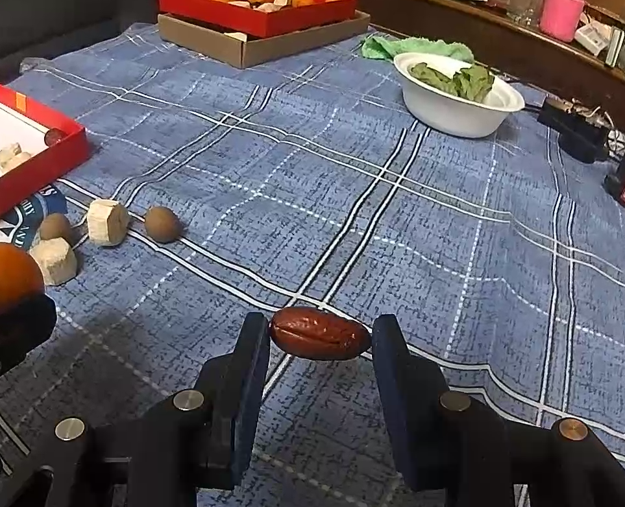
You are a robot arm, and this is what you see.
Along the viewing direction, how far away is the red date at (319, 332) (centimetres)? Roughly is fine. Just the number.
12
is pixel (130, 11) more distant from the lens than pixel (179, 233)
Yes.
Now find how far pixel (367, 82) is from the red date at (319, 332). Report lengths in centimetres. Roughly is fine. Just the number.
42
